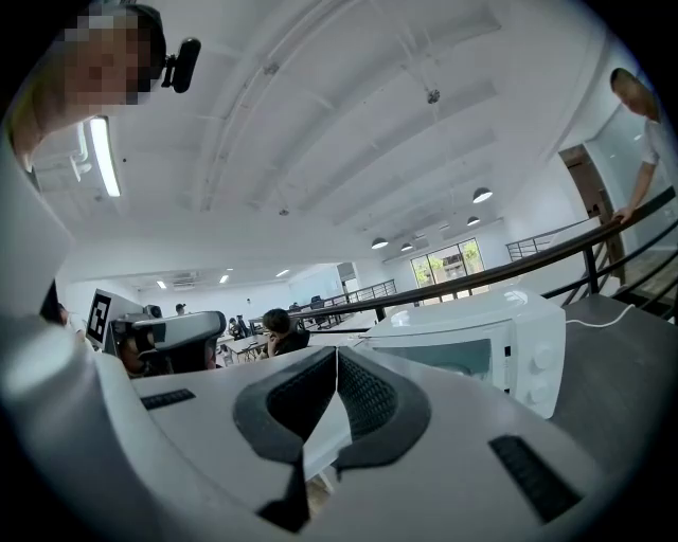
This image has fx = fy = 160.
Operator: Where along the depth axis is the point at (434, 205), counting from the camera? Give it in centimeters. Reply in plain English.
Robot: The point at (434, 205) has a depth from the camera of 506.8 centimeters.
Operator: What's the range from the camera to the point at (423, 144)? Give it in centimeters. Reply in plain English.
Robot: The range from the camera to the point at (423, 144) is 275.4 centimeters.
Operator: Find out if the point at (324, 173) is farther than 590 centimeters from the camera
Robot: no
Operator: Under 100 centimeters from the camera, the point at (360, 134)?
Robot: no
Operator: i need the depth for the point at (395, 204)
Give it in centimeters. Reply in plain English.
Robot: From the lens, the point at (395, 204) is about 487.6 centimeters away.
